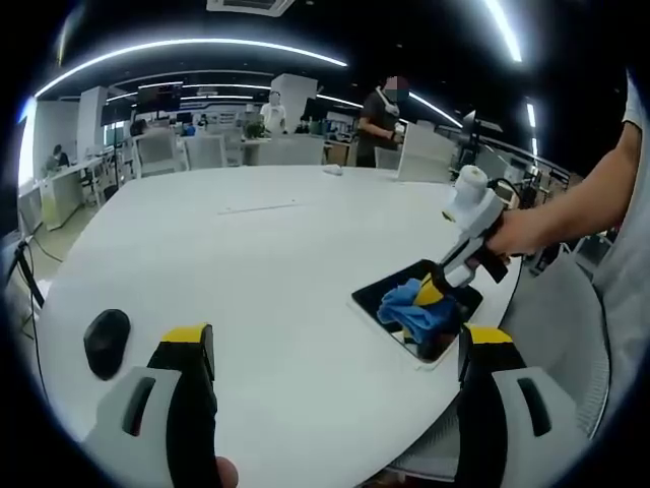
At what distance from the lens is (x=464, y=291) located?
381 mm

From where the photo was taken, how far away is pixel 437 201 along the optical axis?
3.556ft

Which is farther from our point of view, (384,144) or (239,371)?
(384,144)

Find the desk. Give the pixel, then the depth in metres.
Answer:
[255,255], 0.413 metres

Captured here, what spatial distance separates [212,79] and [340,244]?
18.623 feet

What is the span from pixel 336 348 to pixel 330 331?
2.8 centimetres

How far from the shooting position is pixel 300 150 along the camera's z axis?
2.00m

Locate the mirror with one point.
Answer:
(391, 290)

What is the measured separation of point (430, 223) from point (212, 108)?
5499 mm

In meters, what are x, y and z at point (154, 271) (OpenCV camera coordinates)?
(-0.345, 0.055, 0.302)

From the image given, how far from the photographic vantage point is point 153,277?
290 mm

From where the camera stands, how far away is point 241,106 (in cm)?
409.9

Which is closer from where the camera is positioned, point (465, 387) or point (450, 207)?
point (465, 387)

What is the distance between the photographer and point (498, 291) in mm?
409

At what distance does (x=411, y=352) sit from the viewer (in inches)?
9.97

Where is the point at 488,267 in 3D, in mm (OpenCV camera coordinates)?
(190, 31, 218)

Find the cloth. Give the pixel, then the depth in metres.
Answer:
(413,310), 0.275 metres

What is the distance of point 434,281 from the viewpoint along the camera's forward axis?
0.27m

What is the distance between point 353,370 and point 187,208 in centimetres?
66.9

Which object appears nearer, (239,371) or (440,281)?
(239,371)
